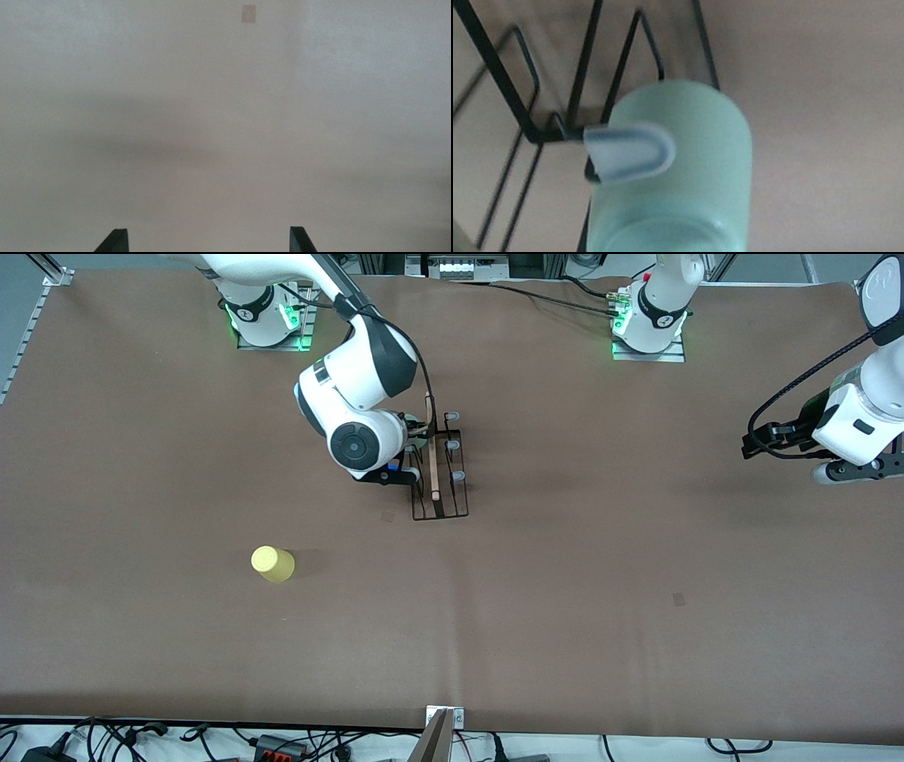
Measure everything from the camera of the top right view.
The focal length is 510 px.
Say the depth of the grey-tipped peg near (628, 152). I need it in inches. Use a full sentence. The camera sees the grey-tipped peg near (628, 152) at a depth of 6.1 in.
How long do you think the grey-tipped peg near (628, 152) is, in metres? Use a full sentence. Taking its longest dimension, the grey-tipped peg near (628, 152) measures about 0.026 m.
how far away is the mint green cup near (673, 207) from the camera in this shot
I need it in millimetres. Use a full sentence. The mint green cup near (673, 207) appears at a camera distance of 195 mm.
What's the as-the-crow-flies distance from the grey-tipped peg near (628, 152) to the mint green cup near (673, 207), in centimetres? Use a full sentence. The 3D distance between the grey-tipped peg near (628, 152) and the mint green cup near (673, 207) comes to 4.8 cm.
